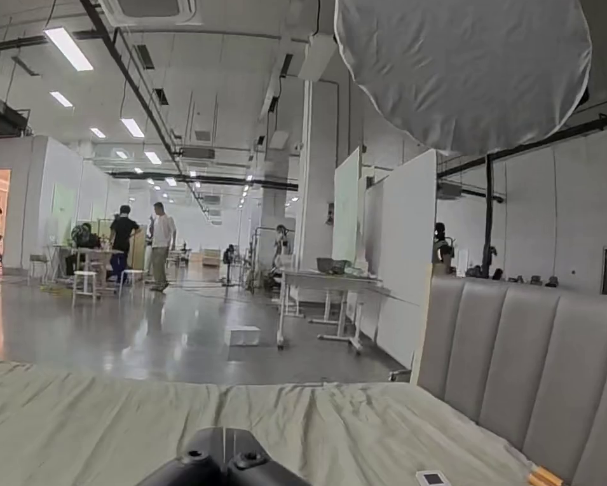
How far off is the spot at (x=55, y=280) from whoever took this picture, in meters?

Roughly 5.116 m from the viewpoint.

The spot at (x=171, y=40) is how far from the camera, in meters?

Depth: 5.943 m.

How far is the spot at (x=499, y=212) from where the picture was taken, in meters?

Looks like 9.153 m.

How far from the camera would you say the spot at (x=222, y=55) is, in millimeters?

Looks like 6363 mm.

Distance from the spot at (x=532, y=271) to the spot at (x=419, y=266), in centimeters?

About 689.4 cm apart.

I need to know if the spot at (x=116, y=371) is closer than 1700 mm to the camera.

No

